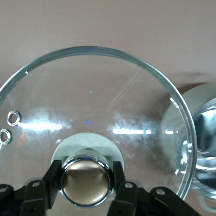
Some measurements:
Find the distance between the point at (197, 115) and the camera. Report lengths in centimetres. Return JSON.
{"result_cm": 33.8}
Find the distance between the point at (159, 203) and the camera. Report lengths in centimetres. Return JSON.
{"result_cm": 10.1}
Find the distance between the point at (135, 11) and the camera. Report lengths in centimetres. Return JSON.
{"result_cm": 42.7}
Find the distance between the point at (102, 168) and the camera. Report lengths in centimetres. Return JSON.
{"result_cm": 13.5}
Find the distance between the point at (39, 77) and the camera. Report lengths in centimetres. Return JSON.
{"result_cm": 19.5}
Find the distance between the point at (71, 47) and the camera. Report lengths in centimetres. Return JSON.
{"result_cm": 18.9}
Checking: how far is the point at (186, 33) from my camera right now in centimetres? Return JSON.
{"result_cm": 43.3}
